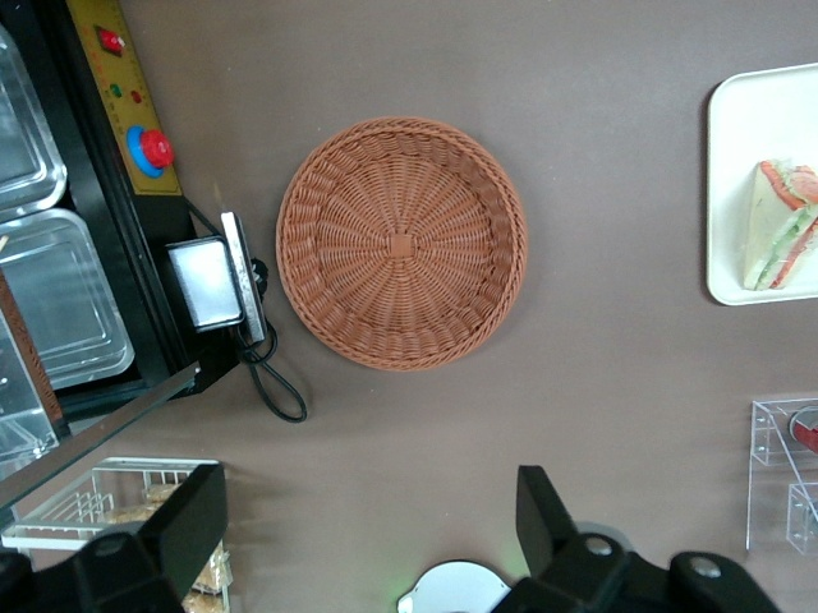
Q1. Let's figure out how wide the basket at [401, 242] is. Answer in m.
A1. 0.289 m

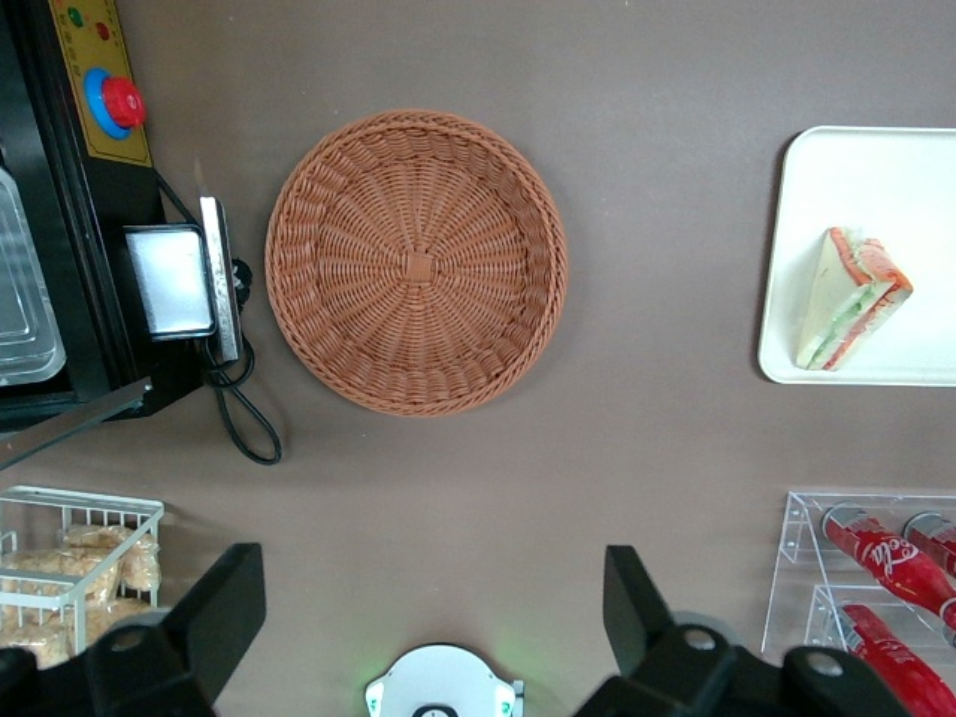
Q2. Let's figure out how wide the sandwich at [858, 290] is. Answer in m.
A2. 0.080 m

